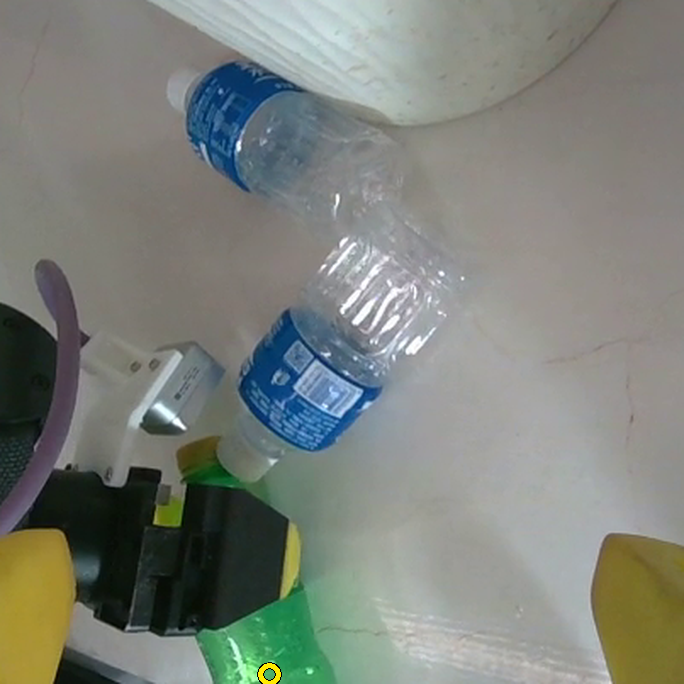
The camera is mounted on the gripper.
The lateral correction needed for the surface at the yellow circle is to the left.
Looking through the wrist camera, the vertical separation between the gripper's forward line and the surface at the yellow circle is 226 mm down.
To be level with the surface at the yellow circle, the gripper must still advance 145 mm.
